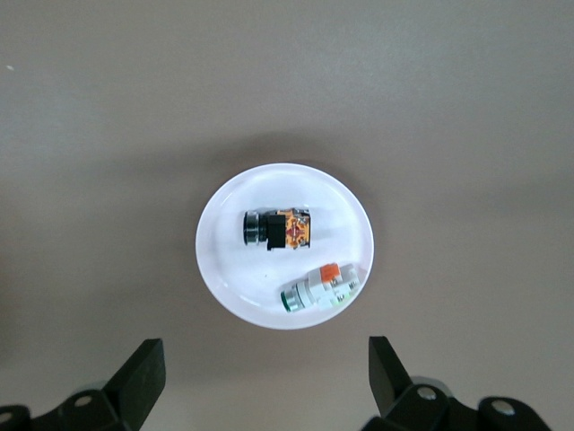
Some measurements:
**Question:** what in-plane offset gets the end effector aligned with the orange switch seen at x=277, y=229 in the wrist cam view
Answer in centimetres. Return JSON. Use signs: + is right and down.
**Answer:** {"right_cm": 0.1, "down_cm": -2.6}

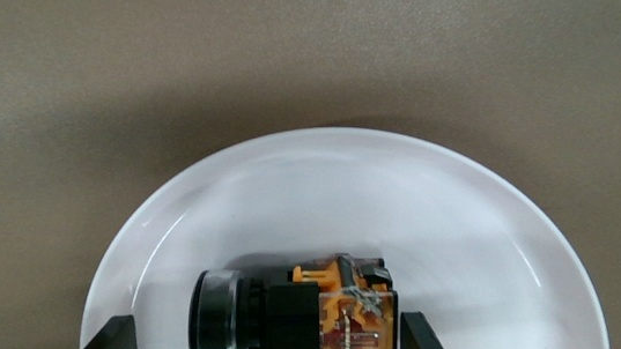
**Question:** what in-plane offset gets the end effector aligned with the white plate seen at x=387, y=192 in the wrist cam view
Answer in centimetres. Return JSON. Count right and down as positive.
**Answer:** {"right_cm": 4.2, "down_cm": -4.9}

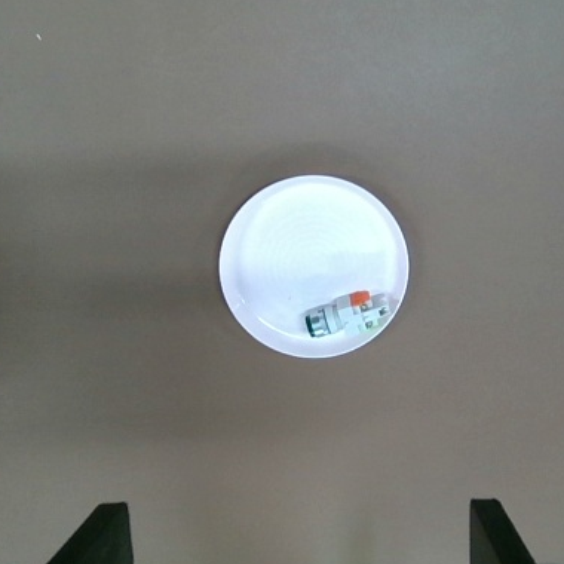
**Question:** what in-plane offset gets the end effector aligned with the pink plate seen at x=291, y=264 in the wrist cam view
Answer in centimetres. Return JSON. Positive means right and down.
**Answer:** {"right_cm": -3.2, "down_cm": -4.9}

